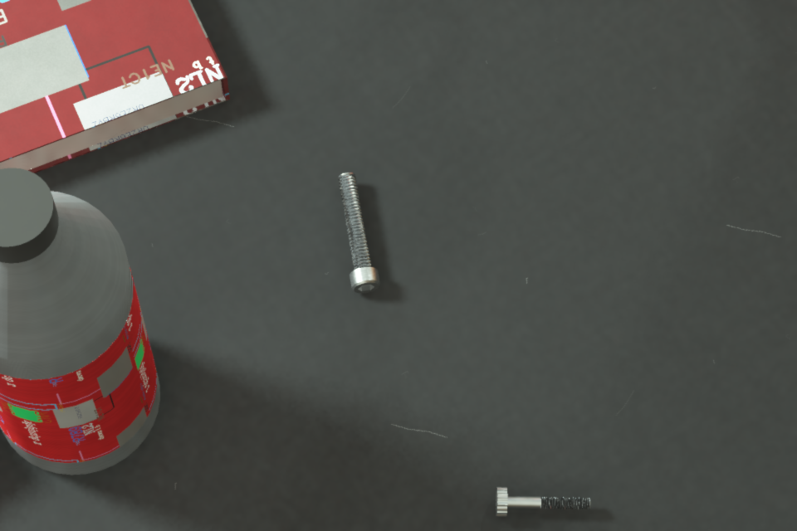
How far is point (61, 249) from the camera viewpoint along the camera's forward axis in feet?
2.235

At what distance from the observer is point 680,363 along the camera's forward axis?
83.3 cm

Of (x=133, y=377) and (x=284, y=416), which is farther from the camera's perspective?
(x=284, y=416)

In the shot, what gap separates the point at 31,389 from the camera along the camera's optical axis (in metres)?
0.721

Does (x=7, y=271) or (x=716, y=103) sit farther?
(x=716, y=103)

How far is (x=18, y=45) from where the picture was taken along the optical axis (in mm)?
872

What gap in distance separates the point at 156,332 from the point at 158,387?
30 millimetres

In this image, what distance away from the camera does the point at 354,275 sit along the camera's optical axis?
32.96 inches

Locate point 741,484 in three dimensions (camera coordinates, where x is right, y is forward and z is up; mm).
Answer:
(142, 811, -91)

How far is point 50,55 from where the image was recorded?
870 millimetres

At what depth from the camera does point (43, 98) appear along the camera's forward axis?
2.823 feet

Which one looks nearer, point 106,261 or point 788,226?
point 106,261

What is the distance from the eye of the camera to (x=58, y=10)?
0.880 meters

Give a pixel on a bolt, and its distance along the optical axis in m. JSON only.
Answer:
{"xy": [535, 502], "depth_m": 0.797}

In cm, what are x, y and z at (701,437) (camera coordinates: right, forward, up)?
(12.7, 81.9, -7.2)

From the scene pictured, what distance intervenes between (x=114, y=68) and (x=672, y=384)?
281 millimetres

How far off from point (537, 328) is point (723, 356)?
0.080 m

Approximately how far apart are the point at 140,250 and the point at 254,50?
11.2 cm
